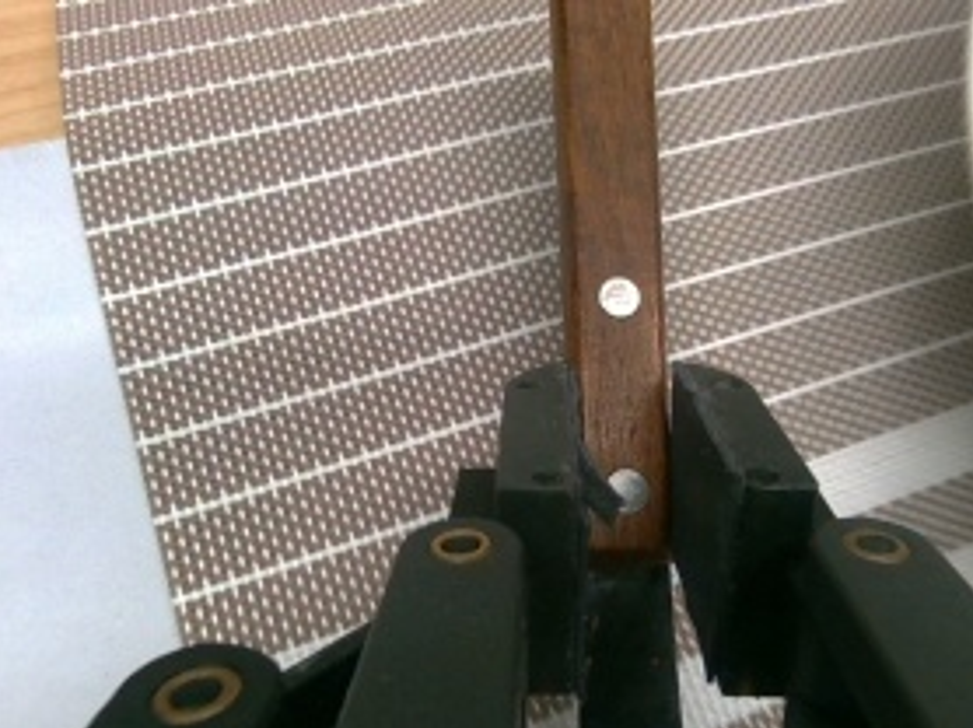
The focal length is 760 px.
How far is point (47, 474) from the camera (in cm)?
11.7
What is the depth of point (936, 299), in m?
0.143
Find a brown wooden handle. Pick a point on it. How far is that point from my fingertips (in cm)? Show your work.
Where the fingertips would meet: pixel (614, 433), depth ≈ 11.2 cm
Brown wooden handle: pixel (624, 260), depth ≈ 10.0 cm
Forward = object depth - fingertip depth = 10.0 - 11.2 = -1.2 cm
Right of the fingertips ≈ 0.0 cm
Down from the fingertips ≈ -2.3 cm
Total distance = √(forward² + right² + down²) = √((-1.2)² + 0.0² + (-2.3)²) = 2.6 cm
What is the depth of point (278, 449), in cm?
12.2
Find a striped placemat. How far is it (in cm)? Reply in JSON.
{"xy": [313, 138], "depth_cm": 13.9}
